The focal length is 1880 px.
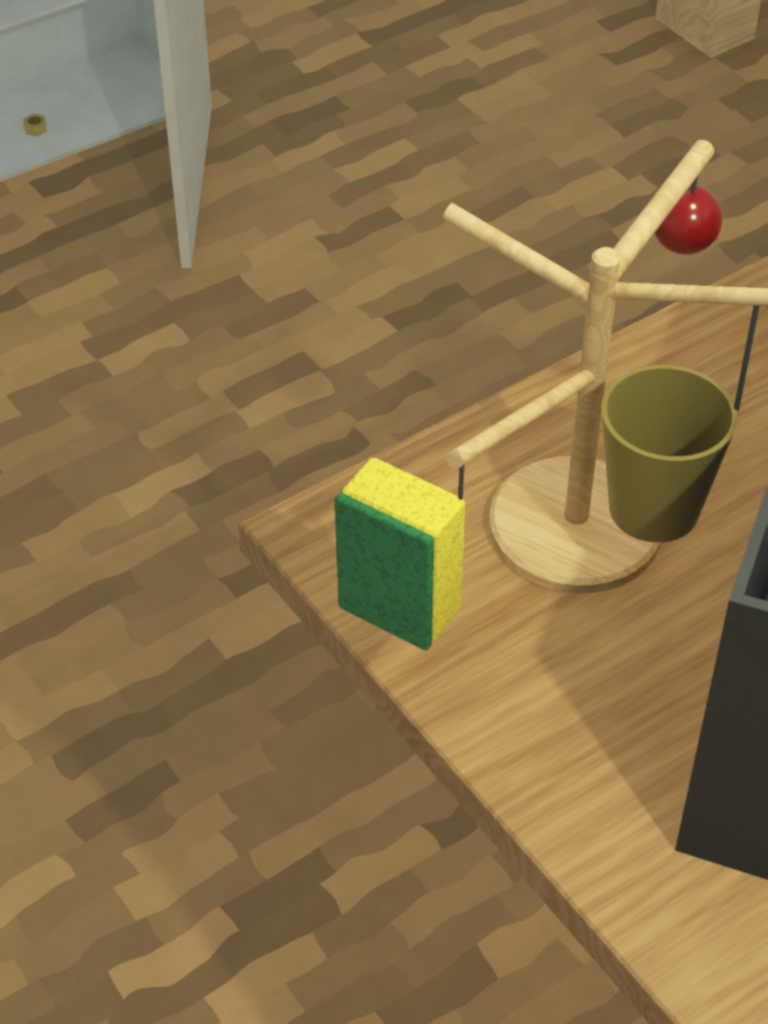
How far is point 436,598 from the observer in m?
1.01

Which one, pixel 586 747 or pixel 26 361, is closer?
pixel 586 747

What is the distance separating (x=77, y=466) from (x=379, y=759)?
598 millimetres

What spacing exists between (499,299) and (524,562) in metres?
1.50

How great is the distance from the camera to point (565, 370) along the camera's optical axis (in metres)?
1.31

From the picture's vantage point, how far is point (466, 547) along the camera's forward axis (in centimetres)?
119.7

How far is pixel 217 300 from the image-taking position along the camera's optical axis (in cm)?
263.1

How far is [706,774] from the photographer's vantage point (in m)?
0.99

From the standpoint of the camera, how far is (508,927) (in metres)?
1.97

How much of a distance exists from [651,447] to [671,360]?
0.694ft

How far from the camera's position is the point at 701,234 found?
1.13 metres

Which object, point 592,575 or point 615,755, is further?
point 592,575

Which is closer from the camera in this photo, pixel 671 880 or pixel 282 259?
pixel 671 880

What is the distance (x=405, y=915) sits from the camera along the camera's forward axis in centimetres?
198.0

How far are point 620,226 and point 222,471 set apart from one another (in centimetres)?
74.0

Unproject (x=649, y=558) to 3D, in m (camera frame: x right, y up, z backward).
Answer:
(0.166, -0.029, -1.176)

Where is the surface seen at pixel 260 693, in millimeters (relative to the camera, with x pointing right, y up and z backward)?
(-143, -210, -2174)

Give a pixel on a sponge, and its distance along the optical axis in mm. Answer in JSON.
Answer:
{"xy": [399, 552], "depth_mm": 987}
